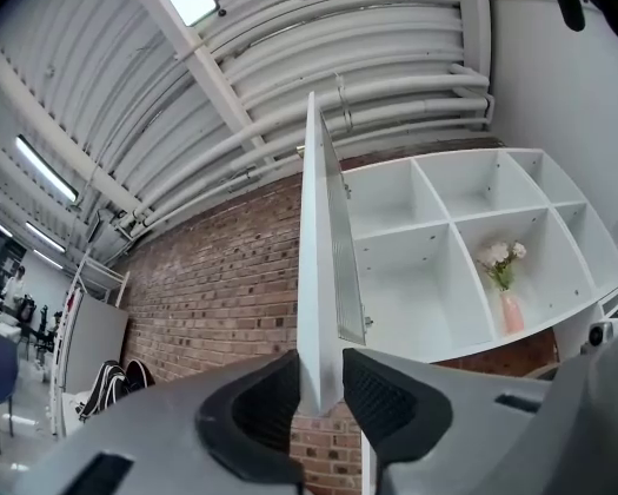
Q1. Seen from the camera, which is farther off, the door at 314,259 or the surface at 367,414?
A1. I'd go with the door at 314,259.

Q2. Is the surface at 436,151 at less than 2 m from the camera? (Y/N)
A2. Y.

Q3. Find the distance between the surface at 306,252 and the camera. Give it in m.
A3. Roughly 0.134 m.

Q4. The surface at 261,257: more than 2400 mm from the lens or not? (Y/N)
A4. N.

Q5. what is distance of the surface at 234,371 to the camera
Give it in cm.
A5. 7.0 cm from the camera.

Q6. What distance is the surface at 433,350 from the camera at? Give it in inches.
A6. Close to 16.8 in.

